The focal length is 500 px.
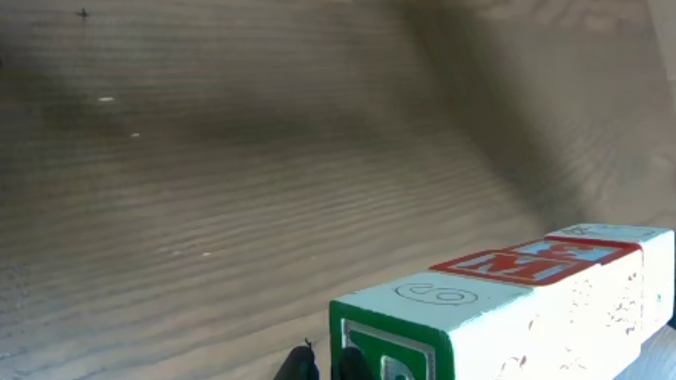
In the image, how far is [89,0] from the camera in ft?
0.661

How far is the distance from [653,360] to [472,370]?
0.585 metres

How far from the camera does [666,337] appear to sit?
1.920 ft

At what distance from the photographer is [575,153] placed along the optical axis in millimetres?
495

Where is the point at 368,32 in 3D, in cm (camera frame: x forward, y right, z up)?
(31.5, 1.9, 9.9)

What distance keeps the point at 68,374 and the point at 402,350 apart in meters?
0.145

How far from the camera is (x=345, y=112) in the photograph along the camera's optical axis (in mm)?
290

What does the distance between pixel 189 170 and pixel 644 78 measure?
0.687 m

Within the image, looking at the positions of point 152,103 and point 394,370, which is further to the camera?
point 152,103

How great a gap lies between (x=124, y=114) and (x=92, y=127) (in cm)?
1.5

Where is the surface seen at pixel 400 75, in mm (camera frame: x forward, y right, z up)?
(330, 41, 75)

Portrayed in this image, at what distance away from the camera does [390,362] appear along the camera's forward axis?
91 millimetres

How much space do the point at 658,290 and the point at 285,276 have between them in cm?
15.6

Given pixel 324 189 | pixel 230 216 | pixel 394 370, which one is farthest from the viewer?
pixel 324 189

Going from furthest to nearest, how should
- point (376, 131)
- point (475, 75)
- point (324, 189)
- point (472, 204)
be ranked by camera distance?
point (475, 75)
point (472, 204)
point (376, 131)
point (324, 189)

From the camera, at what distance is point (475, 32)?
0.401 m

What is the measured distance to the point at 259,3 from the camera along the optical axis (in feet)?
0.853

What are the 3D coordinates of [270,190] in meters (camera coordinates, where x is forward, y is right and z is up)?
(0.247, -0.034, 0.000)

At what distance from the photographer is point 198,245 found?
21.7 cm

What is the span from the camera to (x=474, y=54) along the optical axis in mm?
394

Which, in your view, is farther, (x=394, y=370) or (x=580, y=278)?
(x=580, y=278)

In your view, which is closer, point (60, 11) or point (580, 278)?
point (580, 278)

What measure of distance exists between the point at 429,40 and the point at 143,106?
0.723ft
